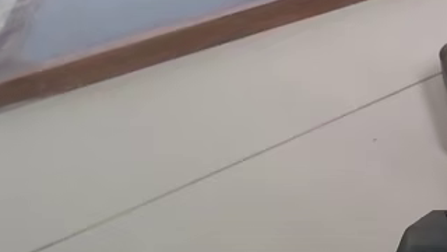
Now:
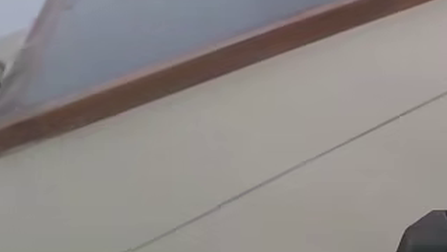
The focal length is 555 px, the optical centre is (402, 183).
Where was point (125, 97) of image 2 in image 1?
[124, 59]
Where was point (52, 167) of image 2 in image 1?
[49, 125]
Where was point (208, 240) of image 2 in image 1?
[215, 198]
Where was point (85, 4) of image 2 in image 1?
out of view
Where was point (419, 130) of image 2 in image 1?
[424, 102]
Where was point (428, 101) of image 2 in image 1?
[432, 75]
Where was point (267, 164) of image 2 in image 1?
[272, 129]
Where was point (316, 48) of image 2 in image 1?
[318, 21]
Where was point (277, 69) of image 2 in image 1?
[279, 39]
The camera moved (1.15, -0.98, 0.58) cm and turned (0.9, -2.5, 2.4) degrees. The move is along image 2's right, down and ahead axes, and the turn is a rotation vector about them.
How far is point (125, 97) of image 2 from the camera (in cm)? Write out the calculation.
Match in image 1: (124, 59)
Lens distortion: too large to triangulate
Estimated depth ≈ 31.2 cm
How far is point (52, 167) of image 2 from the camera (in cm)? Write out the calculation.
Match in image 1: (49, 125)
Lens distortion: too large to triangulate
Estimated depth ≈ 28.8 cm
